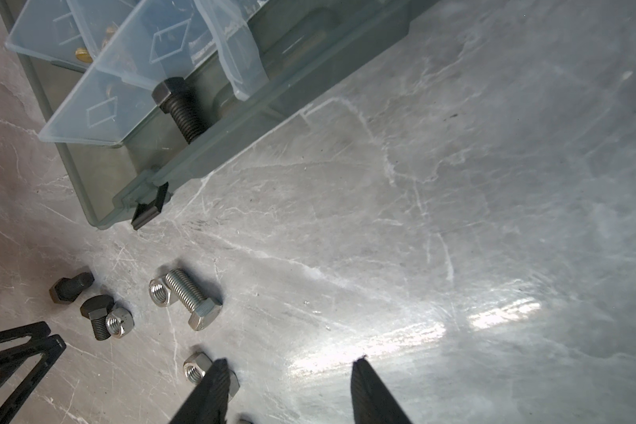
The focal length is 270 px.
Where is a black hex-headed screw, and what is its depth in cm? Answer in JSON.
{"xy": [68, 288], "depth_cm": 27.5}
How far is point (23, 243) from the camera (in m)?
0.33
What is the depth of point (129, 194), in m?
0.17
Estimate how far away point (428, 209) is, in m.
0.15
